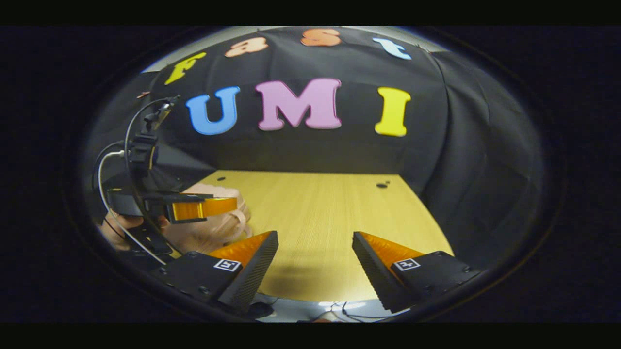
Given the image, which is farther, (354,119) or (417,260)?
(354,119)

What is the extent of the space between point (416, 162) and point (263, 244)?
84.1 cm

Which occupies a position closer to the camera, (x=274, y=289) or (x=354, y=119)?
(x=274, y=289)

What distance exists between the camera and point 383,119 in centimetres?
52.0

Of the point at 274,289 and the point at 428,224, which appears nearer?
the point at 274,289

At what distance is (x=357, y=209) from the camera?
0.47m

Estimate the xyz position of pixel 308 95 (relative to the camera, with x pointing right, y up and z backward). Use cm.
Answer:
(-1.1, 42.2, -48.5)

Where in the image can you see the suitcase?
(209, 232)

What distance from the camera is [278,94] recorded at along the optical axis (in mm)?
485

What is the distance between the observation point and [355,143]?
62.6 centimetres

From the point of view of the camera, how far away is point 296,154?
0.69 m

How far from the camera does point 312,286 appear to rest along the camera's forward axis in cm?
23.4

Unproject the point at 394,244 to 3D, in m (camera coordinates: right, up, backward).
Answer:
(0.074, -0.059, -0.104)

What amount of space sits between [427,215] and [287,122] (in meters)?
0.72

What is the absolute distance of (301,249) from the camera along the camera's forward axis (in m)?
0.33

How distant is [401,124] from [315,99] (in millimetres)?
412

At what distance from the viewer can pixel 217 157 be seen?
736mm

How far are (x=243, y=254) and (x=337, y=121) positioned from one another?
615 mm
